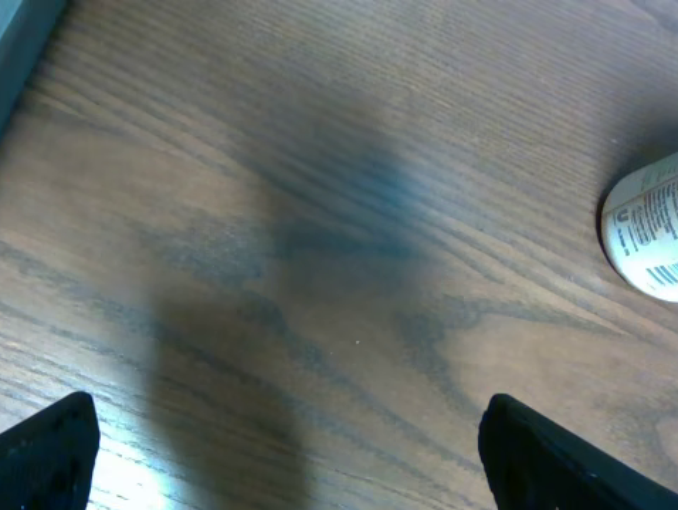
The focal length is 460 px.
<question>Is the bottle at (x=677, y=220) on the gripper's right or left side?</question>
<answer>right</answer>
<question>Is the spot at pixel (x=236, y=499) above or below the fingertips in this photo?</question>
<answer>below</answer>
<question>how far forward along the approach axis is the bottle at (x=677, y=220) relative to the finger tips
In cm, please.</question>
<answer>10 cm</answer>
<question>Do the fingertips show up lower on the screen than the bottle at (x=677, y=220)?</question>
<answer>yes</answer>
